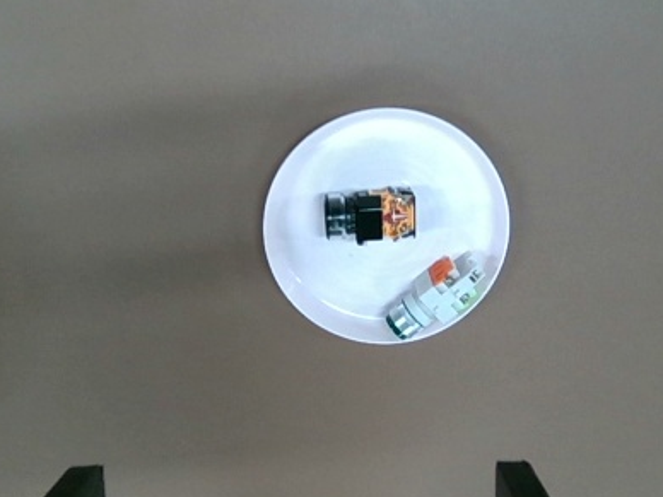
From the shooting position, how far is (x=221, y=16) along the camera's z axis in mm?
471

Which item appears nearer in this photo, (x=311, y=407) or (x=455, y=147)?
(x=455, y=147)

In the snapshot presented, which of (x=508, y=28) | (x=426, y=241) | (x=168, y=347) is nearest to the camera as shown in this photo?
(x=508, y=28)

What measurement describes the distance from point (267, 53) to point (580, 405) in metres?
0.387

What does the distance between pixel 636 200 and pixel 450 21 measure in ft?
0.655

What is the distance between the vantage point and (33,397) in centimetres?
57.0

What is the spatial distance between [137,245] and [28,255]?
89 millimetres

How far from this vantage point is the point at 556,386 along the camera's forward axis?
1.823 feet

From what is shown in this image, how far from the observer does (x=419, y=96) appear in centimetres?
48.6

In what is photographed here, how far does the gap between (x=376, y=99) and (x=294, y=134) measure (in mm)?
66

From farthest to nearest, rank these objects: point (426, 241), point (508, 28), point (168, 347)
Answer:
1. point (168, 347)
2. point (426, 241)
3. point (508, 28)

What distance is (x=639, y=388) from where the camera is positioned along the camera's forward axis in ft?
1.818

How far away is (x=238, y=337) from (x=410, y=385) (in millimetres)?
150

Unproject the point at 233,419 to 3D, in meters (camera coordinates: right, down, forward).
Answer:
(-0.084, 0.147, 0.573)

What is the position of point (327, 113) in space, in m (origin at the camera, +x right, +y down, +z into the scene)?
(-0.003, -0.101, 0.491)

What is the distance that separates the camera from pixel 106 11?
472mm

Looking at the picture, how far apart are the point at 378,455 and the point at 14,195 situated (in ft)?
1.211

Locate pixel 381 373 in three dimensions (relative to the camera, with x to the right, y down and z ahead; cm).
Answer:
(4.2, 10.4, 55.6)

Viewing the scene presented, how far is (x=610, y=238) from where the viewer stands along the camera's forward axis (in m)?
0.514

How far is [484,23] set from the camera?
1.534 ft

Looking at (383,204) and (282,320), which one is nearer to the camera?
(383,204)

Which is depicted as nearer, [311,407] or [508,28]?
[508,28]

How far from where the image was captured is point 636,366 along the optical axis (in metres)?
0.548
